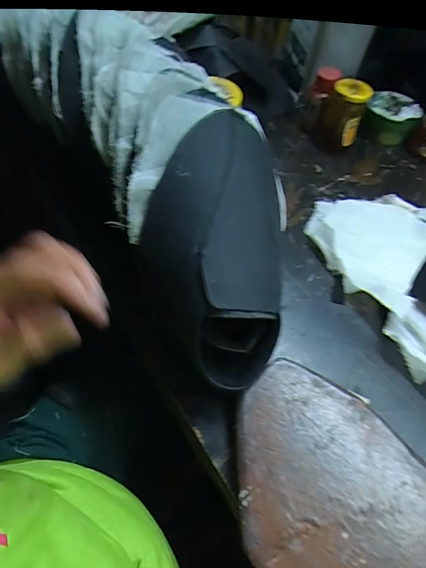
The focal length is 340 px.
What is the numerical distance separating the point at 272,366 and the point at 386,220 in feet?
0.95

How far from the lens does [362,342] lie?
40.0cm

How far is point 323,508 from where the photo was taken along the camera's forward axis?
0.29m

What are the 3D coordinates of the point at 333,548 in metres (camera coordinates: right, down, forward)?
(0.098, 0.215, 0.275)

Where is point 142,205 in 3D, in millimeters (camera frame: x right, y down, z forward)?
(-67, -74, 321)

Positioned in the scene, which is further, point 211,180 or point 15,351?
point 211,180

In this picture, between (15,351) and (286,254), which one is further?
(286,254)

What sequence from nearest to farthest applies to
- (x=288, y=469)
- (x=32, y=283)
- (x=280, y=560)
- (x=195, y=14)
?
(x=32, y=283)
(x=280, y=560)
(x=288, y=469)
(x=195, y=14)

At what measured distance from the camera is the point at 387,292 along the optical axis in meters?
0.41

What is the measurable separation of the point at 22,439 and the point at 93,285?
30.4 cm

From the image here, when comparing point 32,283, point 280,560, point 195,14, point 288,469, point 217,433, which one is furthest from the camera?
point 195,14

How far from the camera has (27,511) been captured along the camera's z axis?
0.773ft

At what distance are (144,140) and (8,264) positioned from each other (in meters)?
0.19

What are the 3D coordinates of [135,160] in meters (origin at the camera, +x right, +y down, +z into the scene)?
(-0.078, -0.124, 0.341)

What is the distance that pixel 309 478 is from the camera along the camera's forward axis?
302 millimetres

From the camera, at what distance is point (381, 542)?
27.9 centimetres

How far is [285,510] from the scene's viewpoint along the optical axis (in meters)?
0.29

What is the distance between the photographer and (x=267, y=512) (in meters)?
0.28

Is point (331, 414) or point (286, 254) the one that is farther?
point (286, 254)

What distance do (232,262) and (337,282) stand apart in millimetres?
198

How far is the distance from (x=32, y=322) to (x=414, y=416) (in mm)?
379

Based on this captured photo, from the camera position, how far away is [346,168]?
0.57 m

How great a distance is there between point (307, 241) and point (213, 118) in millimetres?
232
